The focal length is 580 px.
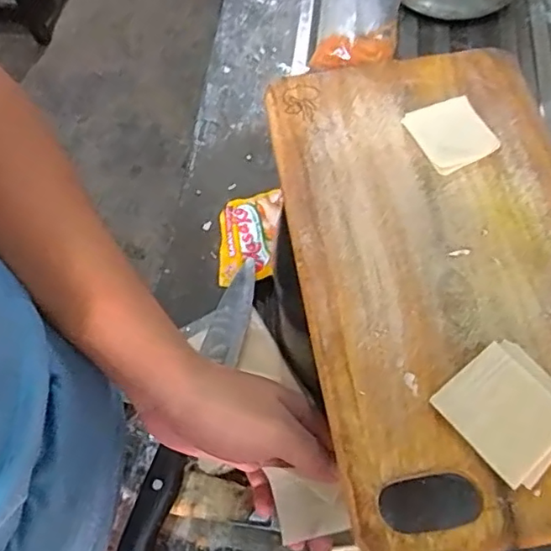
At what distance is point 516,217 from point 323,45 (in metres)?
0.36

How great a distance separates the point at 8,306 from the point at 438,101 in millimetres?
298

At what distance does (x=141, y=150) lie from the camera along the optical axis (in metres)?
1.73

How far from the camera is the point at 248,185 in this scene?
0.56 metres

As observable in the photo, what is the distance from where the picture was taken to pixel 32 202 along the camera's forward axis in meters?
0.33

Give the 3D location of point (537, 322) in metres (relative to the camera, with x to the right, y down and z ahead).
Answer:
(0.145, 0.026, 0.320)

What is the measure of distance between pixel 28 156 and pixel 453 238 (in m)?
0.25

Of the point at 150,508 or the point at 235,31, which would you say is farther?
the point at 235,31

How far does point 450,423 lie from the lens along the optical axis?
0.955ft

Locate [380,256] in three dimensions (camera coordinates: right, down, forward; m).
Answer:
(0.062, -0.011, 0.341)

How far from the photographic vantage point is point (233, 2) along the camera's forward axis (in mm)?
693

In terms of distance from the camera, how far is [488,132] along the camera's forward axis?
0.38m

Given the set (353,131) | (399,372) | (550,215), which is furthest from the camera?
(353,131)

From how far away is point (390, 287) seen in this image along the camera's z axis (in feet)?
1.09

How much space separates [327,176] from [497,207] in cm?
10.6

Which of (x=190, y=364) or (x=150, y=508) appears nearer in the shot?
(x=190, y=364)

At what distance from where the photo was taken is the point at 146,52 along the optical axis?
175.5cm

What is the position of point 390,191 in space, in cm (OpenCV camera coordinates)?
(7.2, -5.3, 36.3)

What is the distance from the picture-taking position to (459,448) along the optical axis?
28.7 cm

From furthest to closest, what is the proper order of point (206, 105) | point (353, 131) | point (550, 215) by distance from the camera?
point (206, 105) > point (353, 131) > point (550, 215)

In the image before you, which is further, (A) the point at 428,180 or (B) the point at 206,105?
(B) the point at 206,105

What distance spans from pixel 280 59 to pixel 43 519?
520 millimetres

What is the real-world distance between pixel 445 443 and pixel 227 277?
0.888 feet
